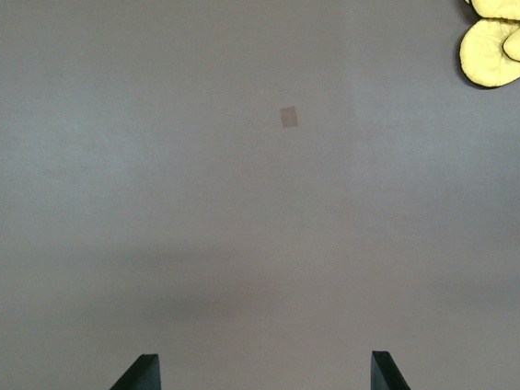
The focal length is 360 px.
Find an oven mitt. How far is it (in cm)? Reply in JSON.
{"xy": [486, 64], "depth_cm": 51.7}
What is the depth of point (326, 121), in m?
0.55
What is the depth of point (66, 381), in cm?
61.5
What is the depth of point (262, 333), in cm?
59.3
